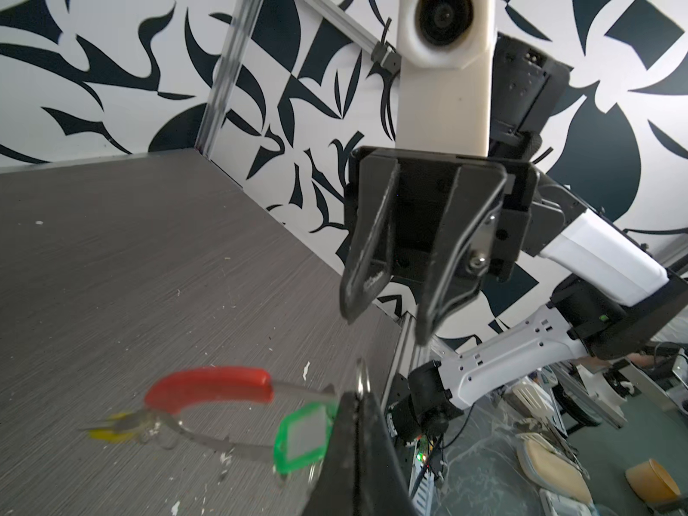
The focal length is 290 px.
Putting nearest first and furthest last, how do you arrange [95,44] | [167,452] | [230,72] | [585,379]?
[167,452], [95,44], [230,72], [585,379]

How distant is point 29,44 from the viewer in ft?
1.405

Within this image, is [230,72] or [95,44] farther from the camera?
[230,72]

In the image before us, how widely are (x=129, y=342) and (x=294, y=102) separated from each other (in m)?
0.580

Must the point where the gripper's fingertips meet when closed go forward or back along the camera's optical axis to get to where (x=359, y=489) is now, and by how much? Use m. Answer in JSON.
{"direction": "back", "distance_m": 0.037}

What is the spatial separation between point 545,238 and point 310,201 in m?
0.622

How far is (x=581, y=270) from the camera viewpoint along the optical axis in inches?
11.52

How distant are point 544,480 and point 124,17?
45.42 inches

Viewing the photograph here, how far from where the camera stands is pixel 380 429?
75 millimetres

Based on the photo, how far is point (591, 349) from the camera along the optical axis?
0.360 m

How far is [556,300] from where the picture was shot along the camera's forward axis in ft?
1.316

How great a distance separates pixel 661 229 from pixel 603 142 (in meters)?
0.202

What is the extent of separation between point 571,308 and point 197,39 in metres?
0.848

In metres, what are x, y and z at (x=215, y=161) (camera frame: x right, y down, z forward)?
(-0.377, -0.269, 0.855)

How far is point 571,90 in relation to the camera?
1.669 feet

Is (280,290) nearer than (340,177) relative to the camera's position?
Yes

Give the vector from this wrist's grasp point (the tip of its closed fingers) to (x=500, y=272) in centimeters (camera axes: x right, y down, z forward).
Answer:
(8.8, -3.9, 6.9)

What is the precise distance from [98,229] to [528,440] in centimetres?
94.5

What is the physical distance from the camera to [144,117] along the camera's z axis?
643mm

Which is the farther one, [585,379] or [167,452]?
[585,379]

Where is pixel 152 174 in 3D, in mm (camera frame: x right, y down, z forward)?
(-416, -171, 639)

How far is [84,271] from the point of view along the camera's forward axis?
436mm

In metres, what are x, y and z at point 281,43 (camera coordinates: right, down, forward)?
(-0.147, -0.472, 0.666)

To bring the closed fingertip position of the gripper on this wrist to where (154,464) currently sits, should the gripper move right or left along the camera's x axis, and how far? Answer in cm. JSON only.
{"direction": "left", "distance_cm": 21.6}

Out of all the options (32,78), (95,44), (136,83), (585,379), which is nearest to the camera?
(32,78)

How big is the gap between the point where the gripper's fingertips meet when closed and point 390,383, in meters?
0.552

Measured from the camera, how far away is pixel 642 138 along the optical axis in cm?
49.6
